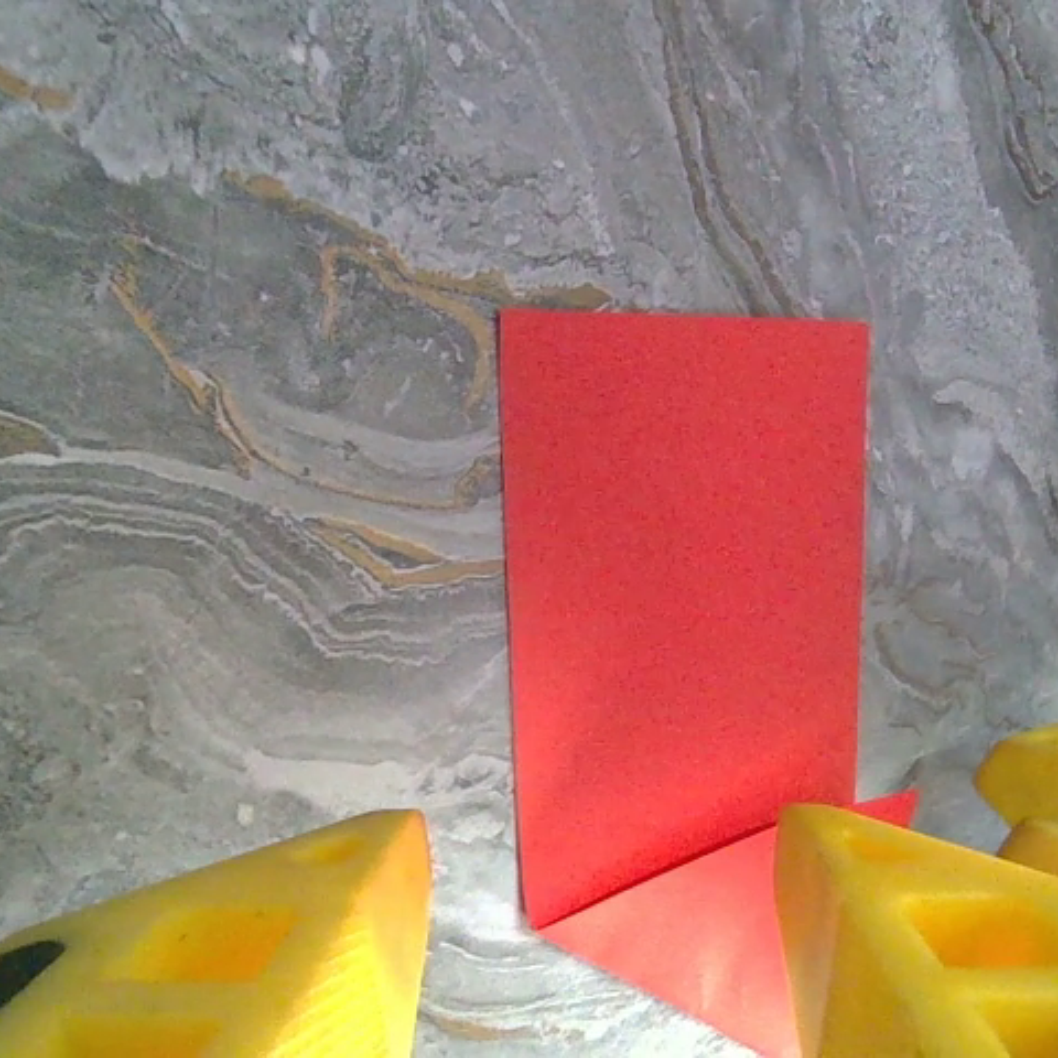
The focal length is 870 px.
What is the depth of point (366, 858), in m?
0.077
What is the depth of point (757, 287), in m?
0.169
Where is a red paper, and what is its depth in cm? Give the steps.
Location: (686, 450)
Edge pixels: (669, 999), (684, 318)
Size in the image = √((684 - 669)² + (999 - 318)²) = 681 px
Real size ≈ 13.6 cm
Depth = focal length · real size / size in the image = 870 · 13.6 / 681 = 17.4 cm
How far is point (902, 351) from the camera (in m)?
0.207
